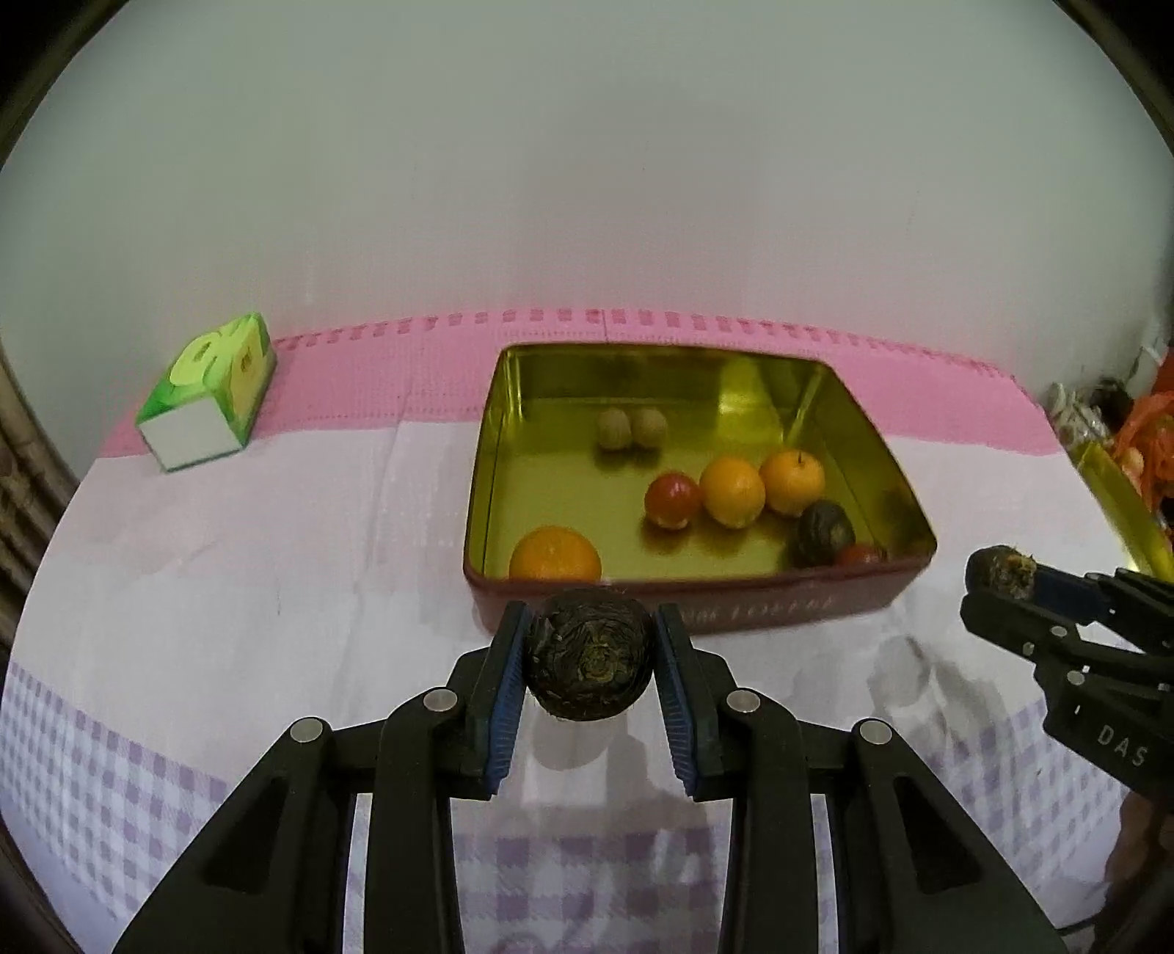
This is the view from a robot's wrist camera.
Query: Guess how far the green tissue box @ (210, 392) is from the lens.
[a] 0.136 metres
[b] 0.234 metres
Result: [b]
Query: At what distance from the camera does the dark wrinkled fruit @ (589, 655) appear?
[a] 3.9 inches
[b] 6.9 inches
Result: [a]
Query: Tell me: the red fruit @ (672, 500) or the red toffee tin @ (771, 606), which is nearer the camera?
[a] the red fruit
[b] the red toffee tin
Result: [b]
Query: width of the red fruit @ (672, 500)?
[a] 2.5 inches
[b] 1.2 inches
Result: [b]
